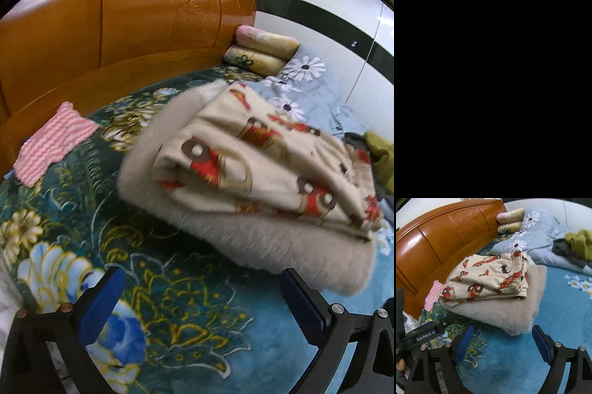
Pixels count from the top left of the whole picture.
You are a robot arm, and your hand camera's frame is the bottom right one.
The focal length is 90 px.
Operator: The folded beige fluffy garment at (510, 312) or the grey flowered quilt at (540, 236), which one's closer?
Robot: the folded beige fluffy garment
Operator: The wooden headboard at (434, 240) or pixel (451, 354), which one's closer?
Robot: pixel (451, 354)
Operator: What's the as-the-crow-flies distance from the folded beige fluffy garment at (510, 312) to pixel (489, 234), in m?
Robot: about 1.012 m
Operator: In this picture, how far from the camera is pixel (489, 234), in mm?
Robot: about 876 mm
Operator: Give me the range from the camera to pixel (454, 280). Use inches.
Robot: about 10.4 in
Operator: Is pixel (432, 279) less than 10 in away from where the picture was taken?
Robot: no
